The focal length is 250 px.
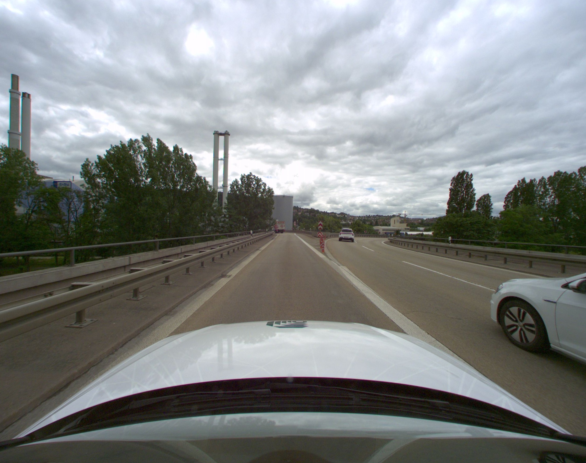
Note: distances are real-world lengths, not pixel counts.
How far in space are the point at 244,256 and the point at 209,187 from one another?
3250 centimetres

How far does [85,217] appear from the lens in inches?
1745

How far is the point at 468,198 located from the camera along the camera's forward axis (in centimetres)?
5821

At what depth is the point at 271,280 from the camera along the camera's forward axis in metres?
7.13

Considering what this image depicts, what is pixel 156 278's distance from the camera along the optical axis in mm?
5007

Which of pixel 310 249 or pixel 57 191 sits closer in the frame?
pixel 310 249

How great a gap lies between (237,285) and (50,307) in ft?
13.0

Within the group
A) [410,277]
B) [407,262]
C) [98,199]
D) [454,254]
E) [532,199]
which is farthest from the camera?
[532,199]

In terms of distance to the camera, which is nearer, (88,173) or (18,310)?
(18,310)

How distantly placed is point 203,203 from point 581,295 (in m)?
44.4

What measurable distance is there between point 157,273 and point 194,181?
147 ft

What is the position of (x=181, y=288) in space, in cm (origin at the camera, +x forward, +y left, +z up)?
(586, 268, -134)

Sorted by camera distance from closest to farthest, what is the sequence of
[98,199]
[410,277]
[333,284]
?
[333,284]
[410,277]
[98,199]

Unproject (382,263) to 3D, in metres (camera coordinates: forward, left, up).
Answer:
(10.97, -3.85, -1.39)

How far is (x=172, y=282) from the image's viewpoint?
625 cm

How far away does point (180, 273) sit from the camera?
7.44m

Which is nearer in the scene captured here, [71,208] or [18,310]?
[18,310]

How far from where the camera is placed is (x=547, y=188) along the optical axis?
63.3m

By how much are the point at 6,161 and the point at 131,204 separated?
2767 centimetres

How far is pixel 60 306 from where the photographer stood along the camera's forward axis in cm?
285

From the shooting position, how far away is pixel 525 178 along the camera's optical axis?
62156mm

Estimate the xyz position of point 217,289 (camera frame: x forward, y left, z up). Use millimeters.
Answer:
(6012, 1848, -1409)

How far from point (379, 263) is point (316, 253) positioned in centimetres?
438
